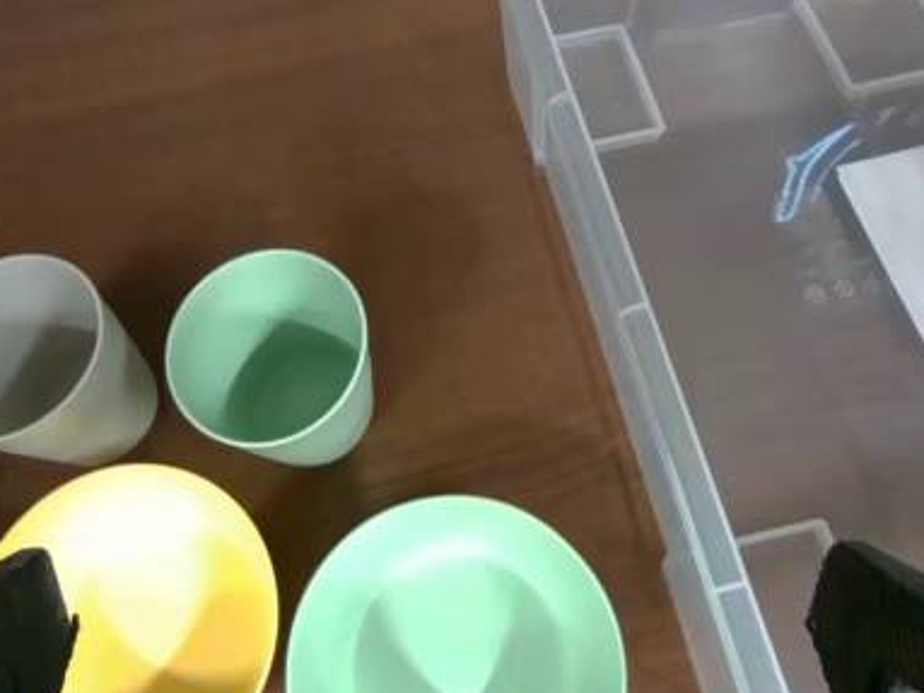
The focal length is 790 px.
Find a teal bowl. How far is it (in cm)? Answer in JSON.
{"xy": [454, 631], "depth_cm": 32.3}
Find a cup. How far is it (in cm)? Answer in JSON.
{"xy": [266, 336], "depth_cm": 35.2}
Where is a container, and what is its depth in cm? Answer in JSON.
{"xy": [867, 71], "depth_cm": 42.3}
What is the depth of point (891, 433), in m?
0.346
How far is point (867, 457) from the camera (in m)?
0.342
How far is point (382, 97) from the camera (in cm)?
44.1
